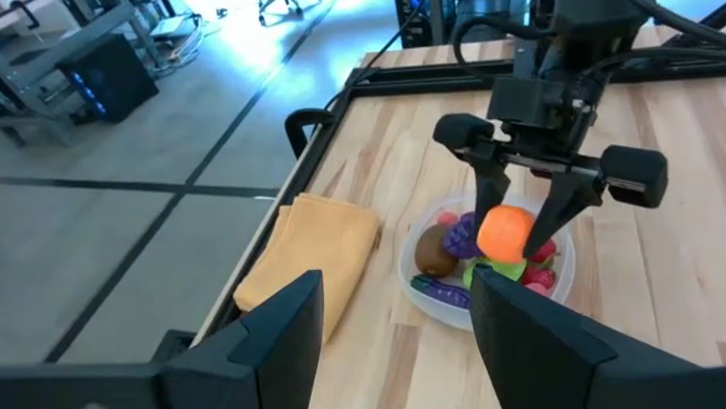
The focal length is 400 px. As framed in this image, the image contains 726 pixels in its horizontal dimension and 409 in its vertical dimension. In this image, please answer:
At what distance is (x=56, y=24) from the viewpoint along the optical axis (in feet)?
10.646

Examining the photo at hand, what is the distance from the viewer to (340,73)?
9.364ft

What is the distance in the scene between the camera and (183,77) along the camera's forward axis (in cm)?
348.9

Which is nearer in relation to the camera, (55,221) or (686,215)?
(686,215)

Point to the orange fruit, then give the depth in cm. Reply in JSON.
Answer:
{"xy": [506, 231], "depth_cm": 34.2}

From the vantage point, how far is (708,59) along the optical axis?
0.621 m

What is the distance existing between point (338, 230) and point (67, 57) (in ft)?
11.145

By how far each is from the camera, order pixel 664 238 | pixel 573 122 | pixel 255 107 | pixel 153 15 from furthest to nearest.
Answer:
pixel 153 15 → pixel 255 107 → pixel 664 238 → pixel 573 122

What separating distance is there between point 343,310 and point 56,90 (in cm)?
377.5

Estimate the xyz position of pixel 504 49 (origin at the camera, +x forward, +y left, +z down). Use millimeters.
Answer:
(803, -279, -306)

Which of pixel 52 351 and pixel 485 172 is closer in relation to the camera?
pixel 485 172

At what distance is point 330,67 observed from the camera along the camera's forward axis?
9.714ft

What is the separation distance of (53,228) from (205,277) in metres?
1.247

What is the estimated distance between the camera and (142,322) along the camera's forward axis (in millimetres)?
1594

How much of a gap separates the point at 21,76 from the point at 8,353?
2109 millimetres

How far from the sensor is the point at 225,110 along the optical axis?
2.858 m

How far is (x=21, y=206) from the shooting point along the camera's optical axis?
2.505 metres

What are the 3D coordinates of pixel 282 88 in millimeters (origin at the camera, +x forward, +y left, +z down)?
(2883, 578, -823)
